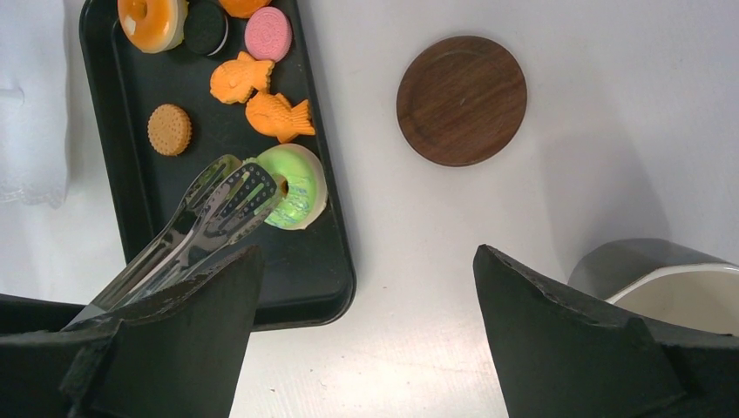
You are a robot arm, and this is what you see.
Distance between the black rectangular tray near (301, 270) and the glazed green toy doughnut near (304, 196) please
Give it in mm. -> 74
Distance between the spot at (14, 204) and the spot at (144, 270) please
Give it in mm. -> 391
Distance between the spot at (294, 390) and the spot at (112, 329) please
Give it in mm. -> 302
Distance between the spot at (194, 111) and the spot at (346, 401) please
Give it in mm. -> 295
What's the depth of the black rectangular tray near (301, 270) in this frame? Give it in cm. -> 32.2
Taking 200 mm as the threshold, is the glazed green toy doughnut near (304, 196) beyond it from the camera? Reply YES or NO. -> YES.
